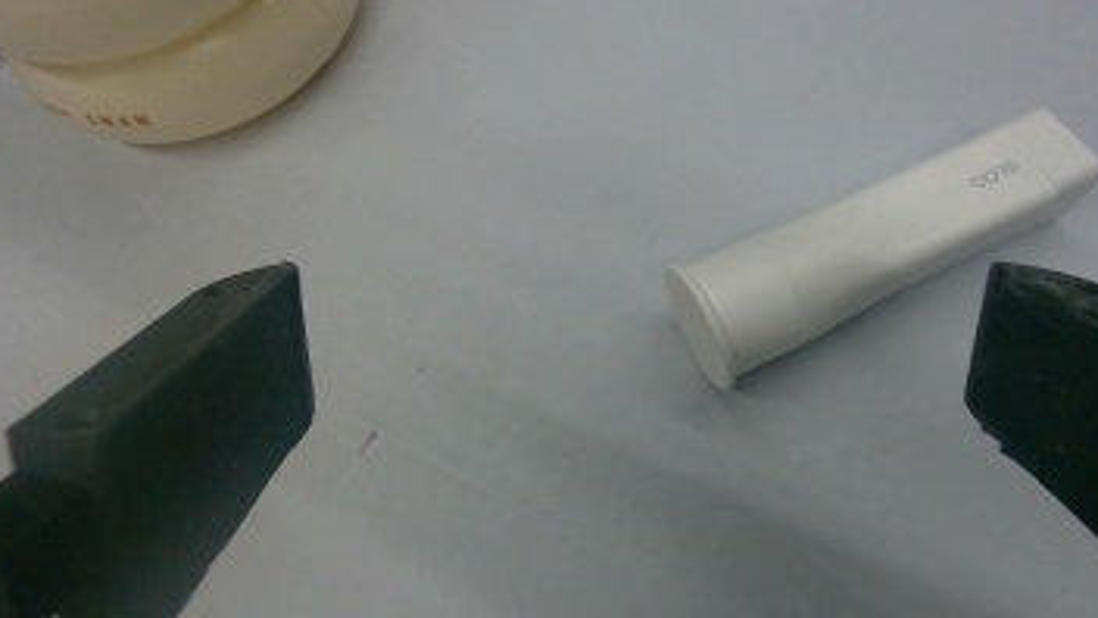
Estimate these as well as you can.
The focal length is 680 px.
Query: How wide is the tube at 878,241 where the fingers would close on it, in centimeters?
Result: 2.0 centimeters
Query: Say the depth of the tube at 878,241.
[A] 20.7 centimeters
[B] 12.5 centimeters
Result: B
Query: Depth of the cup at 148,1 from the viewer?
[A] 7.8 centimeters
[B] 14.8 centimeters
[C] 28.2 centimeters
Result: B
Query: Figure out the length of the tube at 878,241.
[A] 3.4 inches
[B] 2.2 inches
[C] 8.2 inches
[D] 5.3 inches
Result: A
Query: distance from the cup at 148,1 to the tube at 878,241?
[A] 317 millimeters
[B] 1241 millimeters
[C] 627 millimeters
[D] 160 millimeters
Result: D
